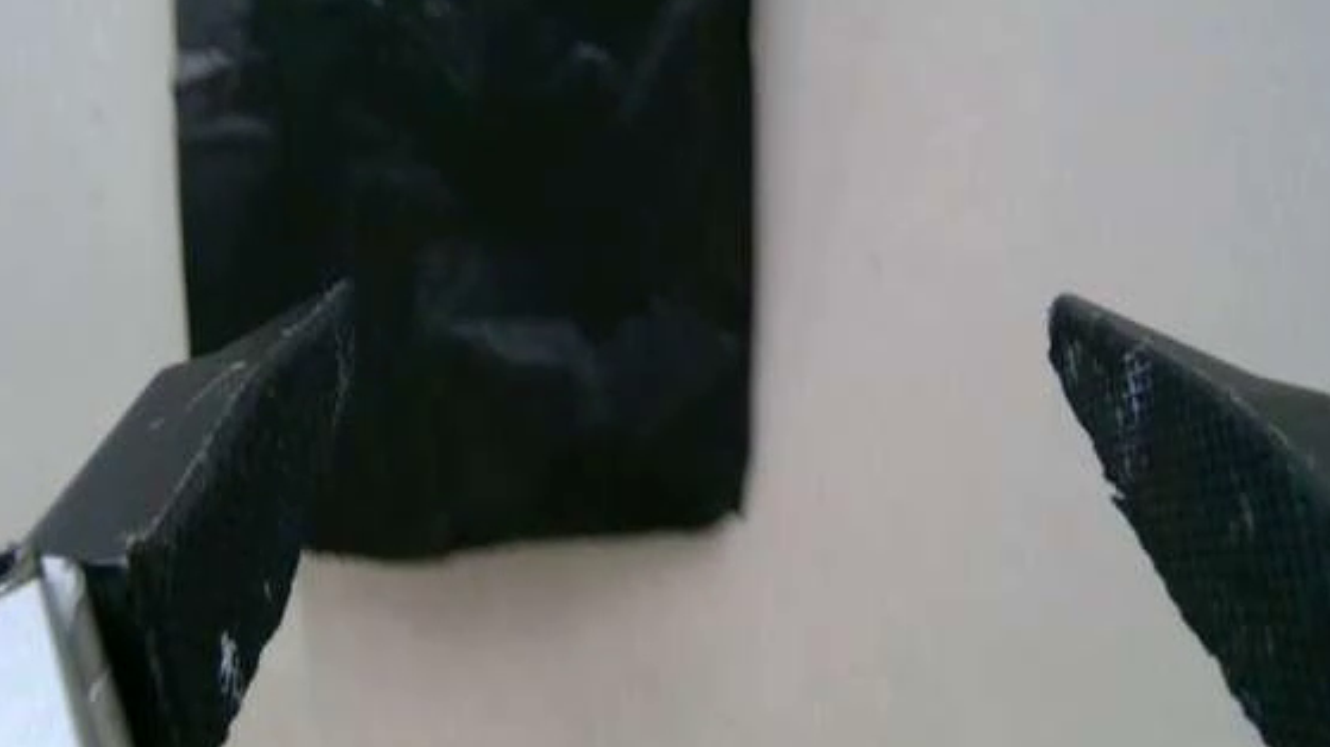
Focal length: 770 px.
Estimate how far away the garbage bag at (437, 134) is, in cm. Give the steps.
Actual size ≈ 31.2 cm
Edges: (182, 134), (750, 134)
Size in the image = 750 - 182 = 568 px
Distance = focal length × actual size / size in the image = 770 × 31.2 / 568 = 42.3 cm
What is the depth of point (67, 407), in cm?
56.3
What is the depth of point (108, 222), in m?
0.526
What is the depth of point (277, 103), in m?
0.427
